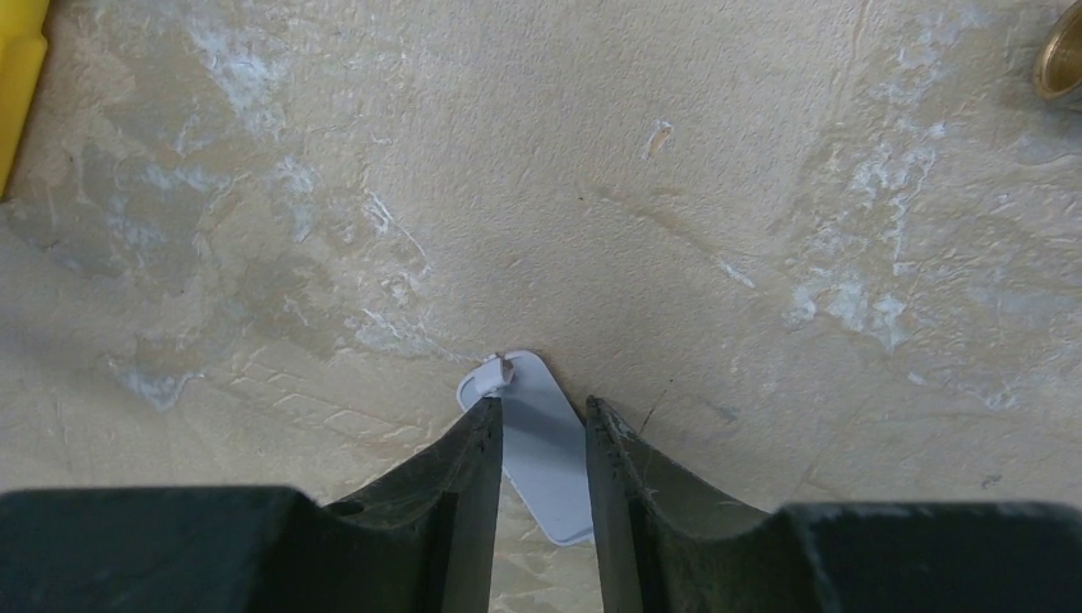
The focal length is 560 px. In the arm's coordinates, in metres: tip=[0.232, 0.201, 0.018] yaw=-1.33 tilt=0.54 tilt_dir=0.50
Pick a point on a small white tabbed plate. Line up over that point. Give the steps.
Small white tabbed plate: pixel (542, 427)
Going straight down, the gripper lands at: (547, 403)
Offset right in the picture ≈ -0.001 m
Offset up in the picture ≈ -0.007 m
Picture right, in the arm's axes = (cos(yaw), sin(yaw)) = (cos(-1.33), sin(-1.33)) = (0.238, -0.971)
Picture up, in the arm's axes = (-sin(yaw), cos(yaw)) = (0.971, 0.238)
Move = offset right · picture right + offset up · picture up = -0.001 · (0.238, -0.971) + (-0.007) · (0.971, 0.238) = (-0.007, -0.001) m
Target = tip + move = (0.232, 0.201) + (-0.007, -0.001) = (0.225, 0.200) m
Length of the move = √((-0.007)² + (-0.001)²) = 0.007 m
Lined up before the move (within 0.02 m)? 0.007 < 0.02, so yes
